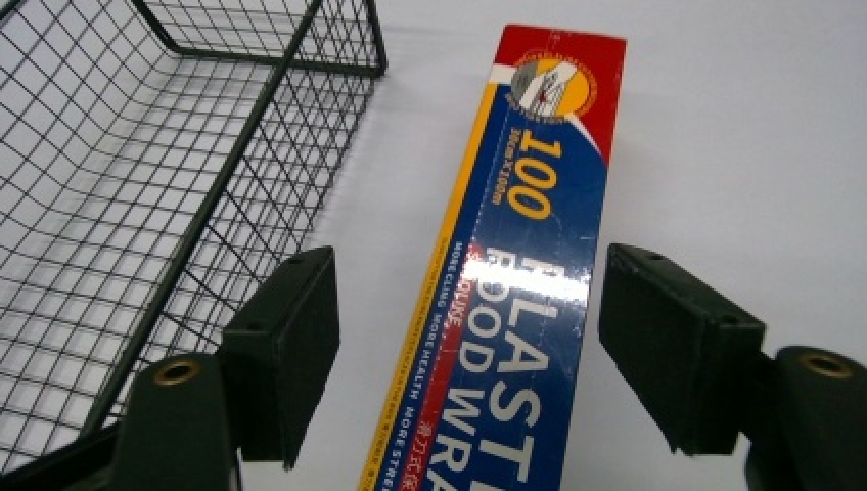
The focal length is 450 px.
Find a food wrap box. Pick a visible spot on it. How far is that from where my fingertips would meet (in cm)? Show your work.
Where the fingertips would meet: pixel (467, 271), depth ≈ 11.2 cm
Food wrap box: pixel (518, 266), depth ≈ 14.1 cm
Ahead = object depth - fingertip depth = 14.1 - 11.2 = 2.9 cm
Right of the fingertips ≈ 1.8 cm
Down from the fingertips ≈ 0.0 cm
Straight-line distance = sqrt(ahead^2 + right^2 + down^2) = sqrt(2.9^2 + 1.8^2 + 0.0^2) = 3.4 cm
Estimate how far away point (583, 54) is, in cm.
18.2
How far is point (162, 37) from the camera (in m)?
0.274
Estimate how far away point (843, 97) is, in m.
0.227
